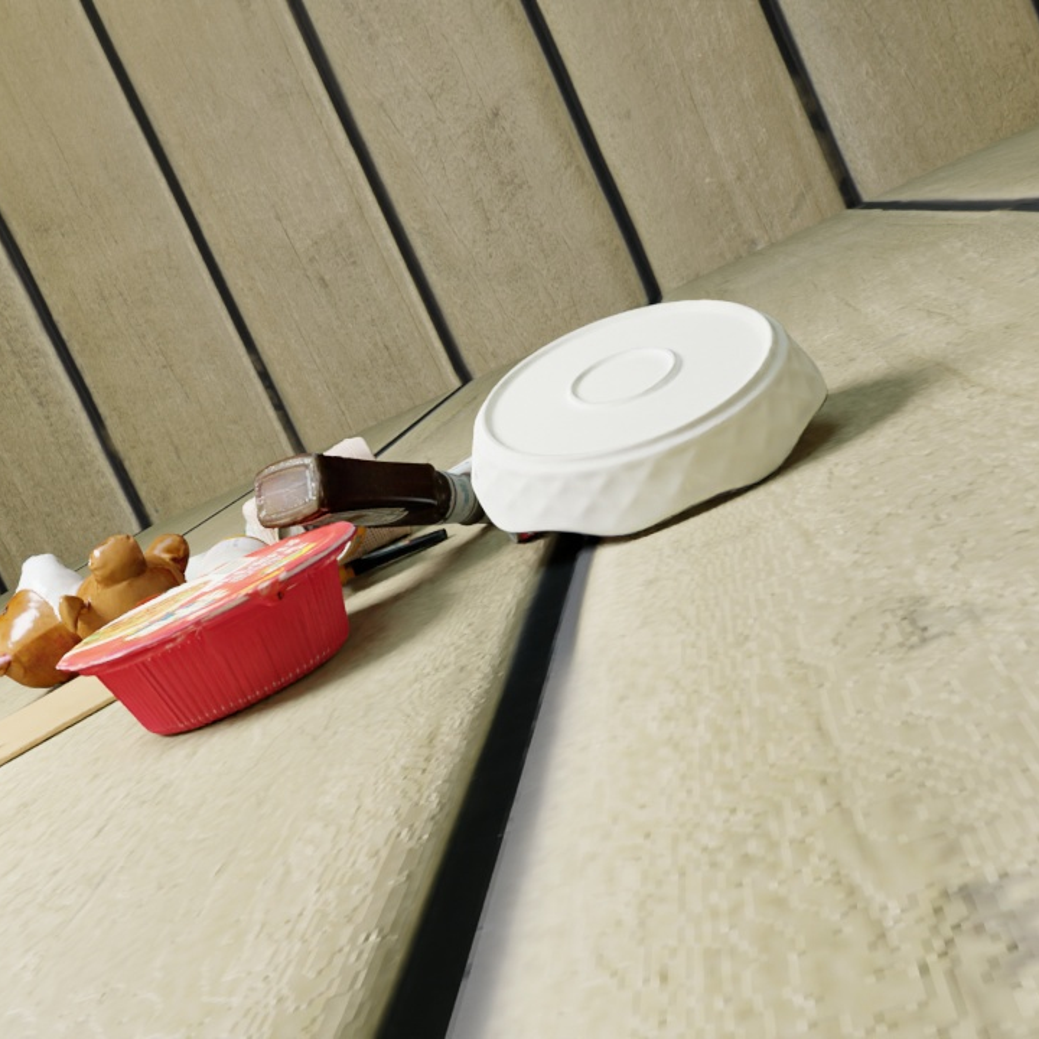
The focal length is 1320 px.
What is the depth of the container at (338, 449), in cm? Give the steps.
Opposite edges: (242, 517), (374, 452)
Physical size ≈ 12.3 cm
Apparent size = √((374 - 242)² + (517 - 452)²) = 147 px
Depth = focal length × physical size / apparent size = 1320 × 12.3 / 147 = 110.4 cm
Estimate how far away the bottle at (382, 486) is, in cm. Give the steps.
Opposite edges: (253, 495), (473, 489)
Physical size ≈ 14.8 cm
Apparent size = √((473 - 253)² + (495 - 489)²) = 220 px
Depth = focal length × physical size / apparent size = 1320 × 14.8 / 220 = 88.8 cm
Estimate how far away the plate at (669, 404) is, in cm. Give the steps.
Opposite edges: (474, 493), (806, 352)
Physical size ≈ 20.8 cm
Apparent size = √((806 - 474)² + (493 - 352)²) = 361 px
Depth = focal length × physical size / apparent size = 1320 × 20.8 / 361 = 76.1 cm
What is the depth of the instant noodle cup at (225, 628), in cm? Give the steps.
Opposite edges: (59, 668), (356, 532)
Physical size ≈ 19.3 cm
Apparent size = √((356 - 59)² + (668 - 532)²) = 327 px
Depth = focal length × physical size / apparent size = 1320 × 19.3 / 327 = 77.9 cm
